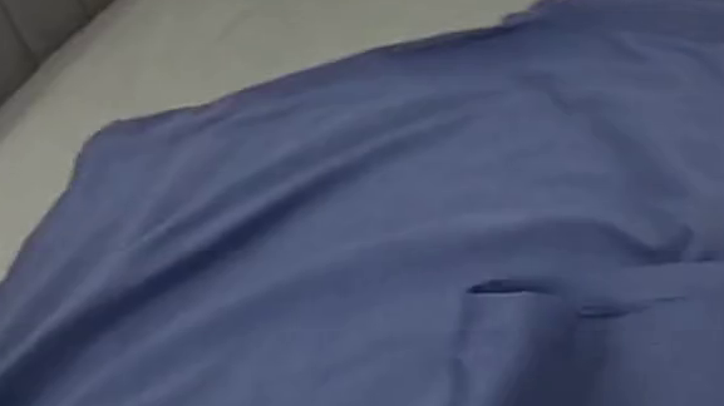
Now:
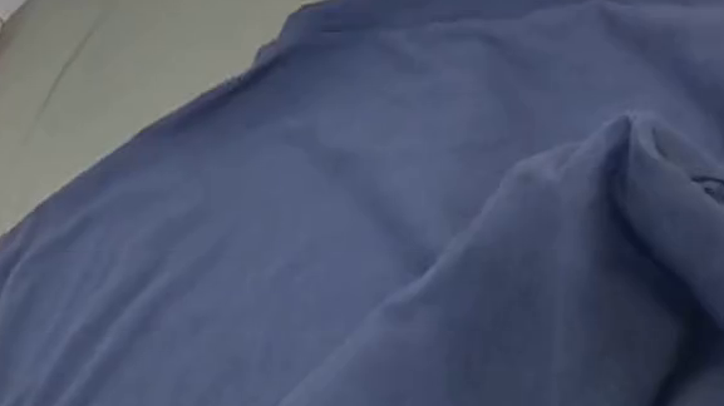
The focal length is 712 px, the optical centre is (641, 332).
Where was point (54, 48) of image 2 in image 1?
out of view
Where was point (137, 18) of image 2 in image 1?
out of view
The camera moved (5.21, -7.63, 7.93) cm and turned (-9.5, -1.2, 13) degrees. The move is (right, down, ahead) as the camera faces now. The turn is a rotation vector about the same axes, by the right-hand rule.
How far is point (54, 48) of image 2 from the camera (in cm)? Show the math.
Match in image 1: out of view, so can't triangulate
Depth ≈ 56.5 cm
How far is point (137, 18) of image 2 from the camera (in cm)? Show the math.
Match in image 1: out of view, so can't triangulate
Depth ≈ 48.0 cm
